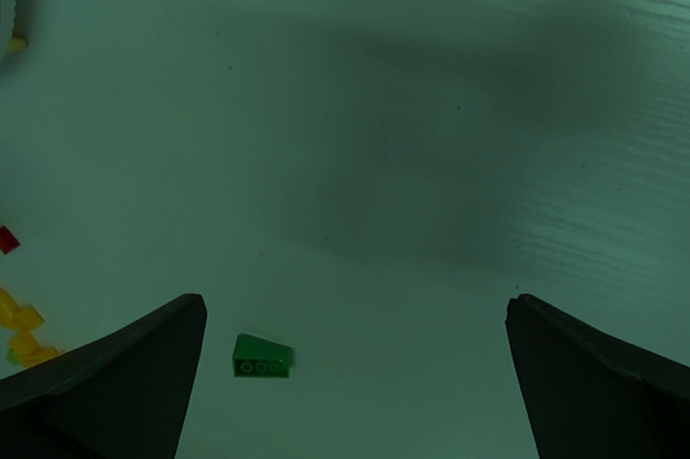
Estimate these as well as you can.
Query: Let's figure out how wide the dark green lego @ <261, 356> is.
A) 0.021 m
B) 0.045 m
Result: A
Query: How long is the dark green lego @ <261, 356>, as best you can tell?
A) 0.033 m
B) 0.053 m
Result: A
